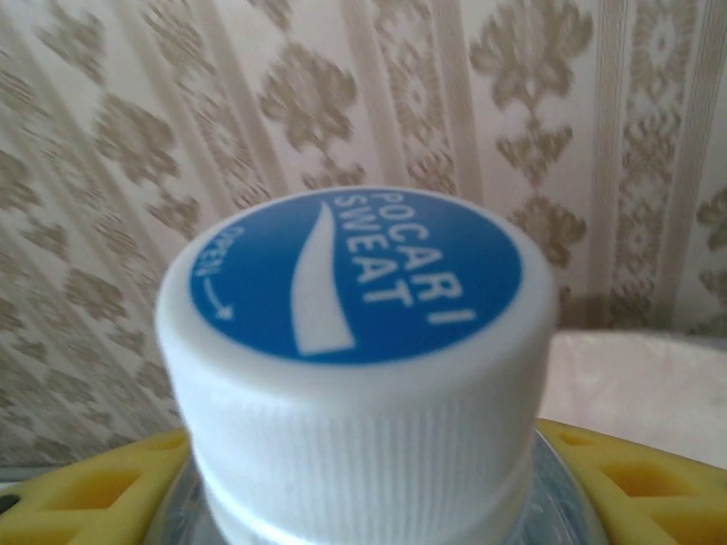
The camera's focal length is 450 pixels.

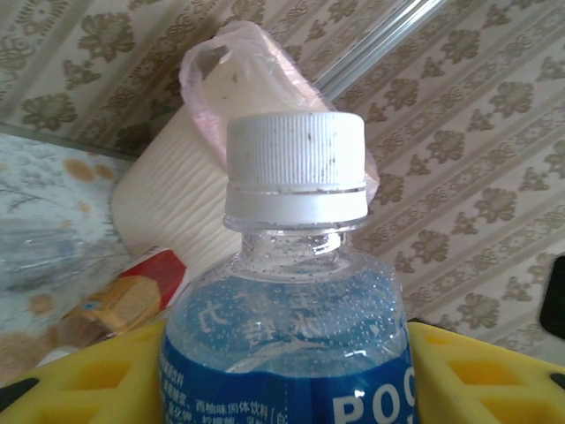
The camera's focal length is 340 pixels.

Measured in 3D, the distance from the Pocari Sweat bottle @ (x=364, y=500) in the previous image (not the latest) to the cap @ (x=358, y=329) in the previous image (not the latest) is 0.8 inches.
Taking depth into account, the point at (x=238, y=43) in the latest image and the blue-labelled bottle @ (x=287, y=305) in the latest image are 12.5 inches apart.
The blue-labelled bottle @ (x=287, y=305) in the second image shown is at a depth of 2.8 inches.
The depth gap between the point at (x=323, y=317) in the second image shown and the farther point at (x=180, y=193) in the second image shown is 13.4 inches.
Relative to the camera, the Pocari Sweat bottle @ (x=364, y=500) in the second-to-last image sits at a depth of 2.0 inches.
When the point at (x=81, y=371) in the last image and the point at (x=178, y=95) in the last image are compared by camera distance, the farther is the point at (x=178, y=95) in the last image.
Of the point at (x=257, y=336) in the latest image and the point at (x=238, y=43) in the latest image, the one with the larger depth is the point at (x=238, y=43) in the latest image.
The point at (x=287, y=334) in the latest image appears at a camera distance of 2.5 inches.
